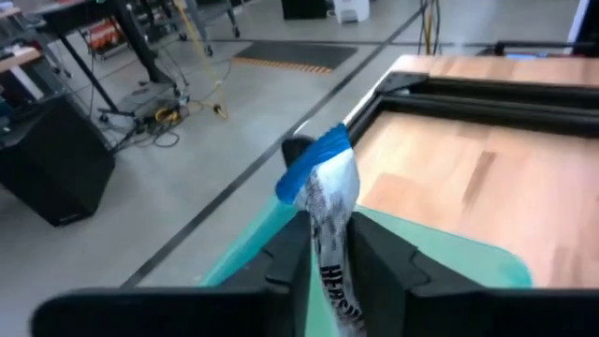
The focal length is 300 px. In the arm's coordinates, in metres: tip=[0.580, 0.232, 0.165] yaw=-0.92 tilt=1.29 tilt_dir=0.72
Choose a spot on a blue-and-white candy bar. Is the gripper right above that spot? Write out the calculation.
Blue-and-white candy bar: at (327, 191)
Where the gripper would land: (330, 224)
Error right in the picture ≈ 0.002 m
Error up in the picture ≈ 0.000 m
Picture right, in the arm's axes = (cos(yaw), sin(yaw)) = (cos(-0.92), sin(-0.92)) = (0.606, -0.796)
Picture up, in the arm's axes = (-sin(yaw), cos(yaw)) = (0.796, 0.606)
Move = error right · picture right + error up · picture up = 0.002 · (0.606, -0.796) + 0.000 · (0.796, 0.606) = (0.001, -0.002) m
New position = tip + move = (0.580, 0.232) + (0.001, -0.002) = (0.581, 0.230) m
Length of the move = √(0.001² + (-0.002)²) = 0.002 m
Lined up (within 0.02 m)? 0.002 < 0.02, so yes
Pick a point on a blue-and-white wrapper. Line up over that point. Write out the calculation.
Blue-and-white wrapper: at (334, 280)
Where the gripper would land: (330, 224)
Error right in the picture ≈ -0.001 m
Error up in the picture ≈ -0.017 m
Picture right, in the arm's axes = (cos(yaw), sin(yaw)) = (cos(-0.92), sin(-0.92)) = (0.606, -0.796)
Picture up, in the arm's axes = (-sin(yaw), cos(yaw)) = (0.796, 0.606)
Move = error right · picture right + error up · picture up = -0.001 · (0.606, -0.796) + (-0.017) · (0.796, 0.606) = (-0.014, -0.010) m
New position = tip + move = (0.580, 0.232) + (-0.014, -0.010) = (0.566, 0.222) m
Length of the move = √((-0.014)² + (-0.010)²) = 0.017 m
Already lined up (within 0.02 m)? 0.017 < 0.02, so yes
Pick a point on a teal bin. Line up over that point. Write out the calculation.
Teal bin: at (449, 253)
Where the gripper would land: (330, 224)
Error right in the picture ≈ 0.068 m
Error up in the picture ≈ 0.053 m (as if seen from straight overhead; perspective puts the point's pixel below the landing spot)
Picture right, in the arm's axes = (cos(yaw), sin(yaw)) = (cos(-0.92), sin(-0.92)) = (0.606, -0.796)
Picture up, in the arm's axes = (-sin(yaw), cos(yaw)) = (0.796, 0.606)
Move = error right · picture right + error up · picture up = 0.068 · (0.606, -0.796) + 0.053 · (0.796, 0.606) = (0.083, -0.022) m
New position = tip + move = (0.580, 0.232) + (0.083, -0.022) = (0.663, 0.210) m
Length of the move = √(0.083² + (-0.022)²) = 0.086 m
Already lined up (within 0.02 m)? 0.086 ≥ 0.02, so no
